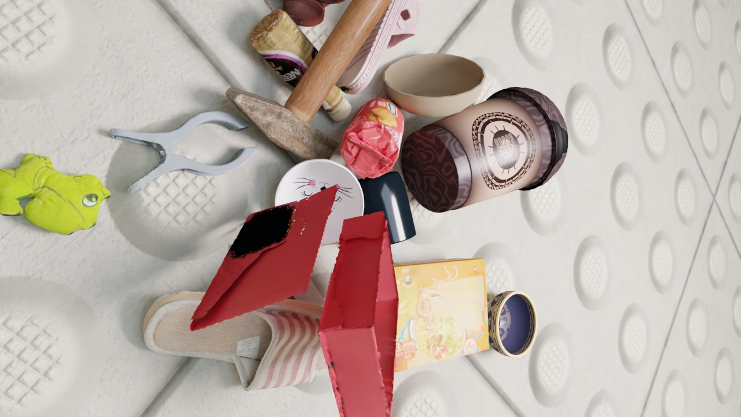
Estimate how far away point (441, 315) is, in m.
0.763
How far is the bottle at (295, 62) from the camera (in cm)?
70.9
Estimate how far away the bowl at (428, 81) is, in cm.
80.7
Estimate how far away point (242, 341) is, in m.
0.605
